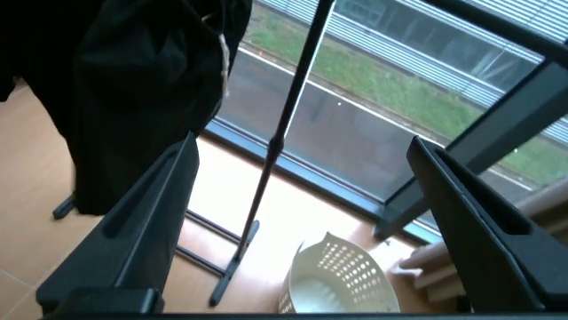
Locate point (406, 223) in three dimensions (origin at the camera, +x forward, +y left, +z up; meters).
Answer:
(1.417, -0.605, -0.305)

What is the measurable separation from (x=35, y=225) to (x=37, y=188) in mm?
176

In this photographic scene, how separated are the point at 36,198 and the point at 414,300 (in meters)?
1.806

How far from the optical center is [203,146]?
5.298 ft

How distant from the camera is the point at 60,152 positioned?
1.340 m

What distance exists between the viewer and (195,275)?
122.6 cm

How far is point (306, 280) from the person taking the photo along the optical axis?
4.369ft

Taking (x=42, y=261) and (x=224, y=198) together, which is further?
(x=224, y=198)

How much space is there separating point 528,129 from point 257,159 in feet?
3.919

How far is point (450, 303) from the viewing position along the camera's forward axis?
1.476 meters

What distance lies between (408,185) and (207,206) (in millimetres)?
1039

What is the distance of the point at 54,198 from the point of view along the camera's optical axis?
121.7cm

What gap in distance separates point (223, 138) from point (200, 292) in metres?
0.819

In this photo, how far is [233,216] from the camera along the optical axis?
1.435m

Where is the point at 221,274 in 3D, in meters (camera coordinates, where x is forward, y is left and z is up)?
(1.245, 0.267, -0.487)

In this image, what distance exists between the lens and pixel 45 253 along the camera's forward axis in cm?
108.9

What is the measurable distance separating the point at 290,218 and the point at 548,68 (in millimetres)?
1157

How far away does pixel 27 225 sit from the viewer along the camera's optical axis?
3.714 ft

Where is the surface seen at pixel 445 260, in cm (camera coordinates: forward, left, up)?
(130.4, -73.6, -45.1)
